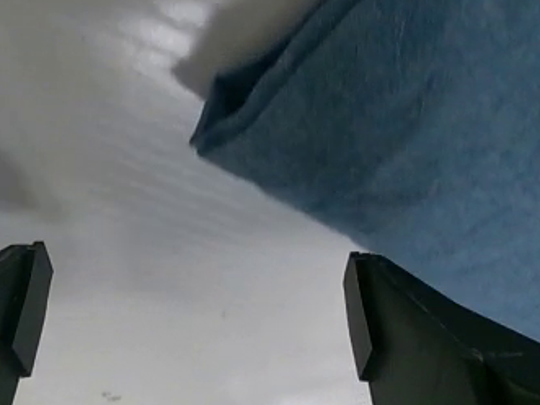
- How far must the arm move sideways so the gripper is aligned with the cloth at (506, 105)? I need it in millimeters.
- Should be 73 millimeters to the right.
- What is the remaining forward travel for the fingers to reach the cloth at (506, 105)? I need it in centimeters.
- It's 2.9 centimeters.
